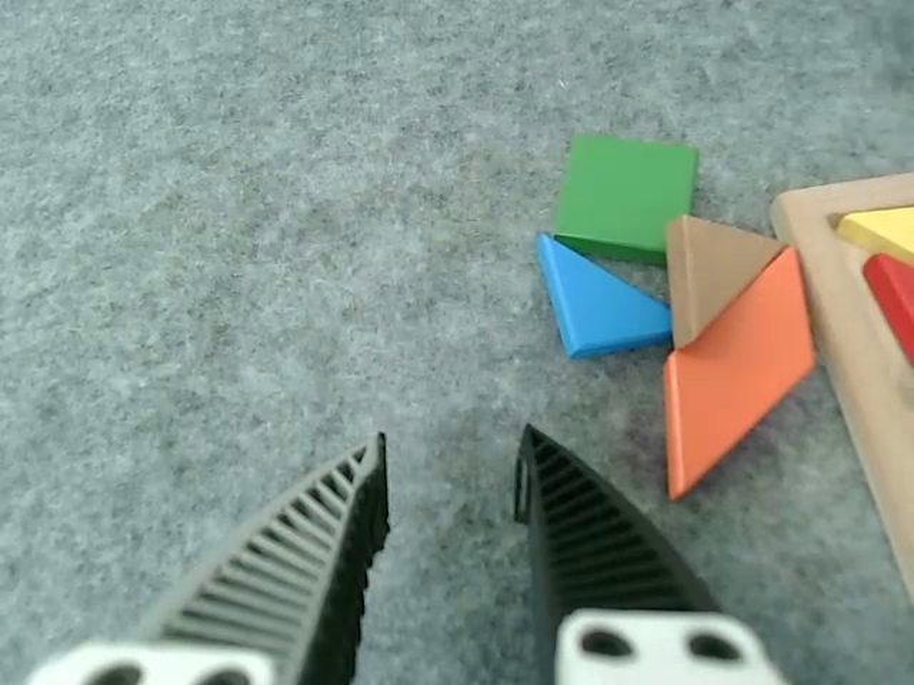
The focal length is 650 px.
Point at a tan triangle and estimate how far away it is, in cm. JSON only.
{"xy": [716, 260], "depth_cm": 15.2}
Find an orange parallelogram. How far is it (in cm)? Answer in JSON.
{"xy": [729, 377], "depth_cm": 14.4}
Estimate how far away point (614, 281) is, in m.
0.16
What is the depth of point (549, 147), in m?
0.18
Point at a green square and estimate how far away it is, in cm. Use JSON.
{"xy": [626, 189], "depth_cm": 16.9}
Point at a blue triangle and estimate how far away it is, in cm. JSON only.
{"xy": [604, 314], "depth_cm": 15.3}
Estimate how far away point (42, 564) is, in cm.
15.0
